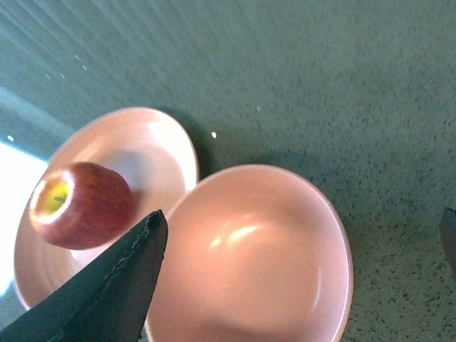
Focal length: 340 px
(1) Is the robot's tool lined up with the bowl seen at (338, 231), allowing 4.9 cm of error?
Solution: nope
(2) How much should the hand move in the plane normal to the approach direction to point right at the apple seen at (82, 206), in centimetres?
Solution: left 15.2 cm, down 10.7 cm
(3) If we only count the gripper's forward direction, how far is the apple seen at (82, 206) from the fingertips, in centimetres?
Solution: approximately 12.8 cm
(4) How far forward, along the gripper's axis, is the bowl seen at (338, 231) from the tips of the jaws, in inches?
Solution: approximately 2.6 in
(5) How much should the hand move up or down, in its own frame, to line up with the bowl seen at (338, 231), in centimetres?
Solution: down 7.1 cm
